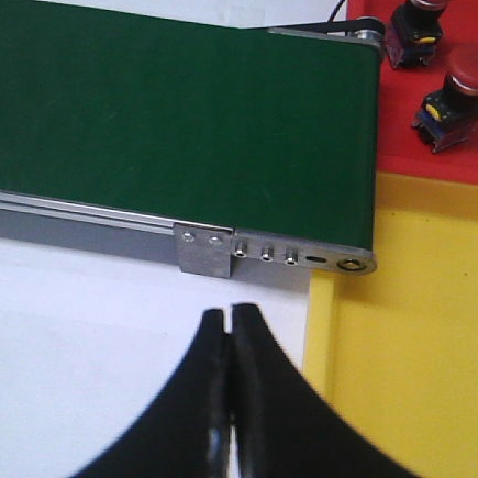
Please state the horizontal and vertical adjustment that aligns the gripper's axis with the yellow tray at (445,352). Right by 5.2 inches and down by 5.3 inches.
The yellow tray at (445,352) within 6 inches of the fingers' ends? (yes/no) No.
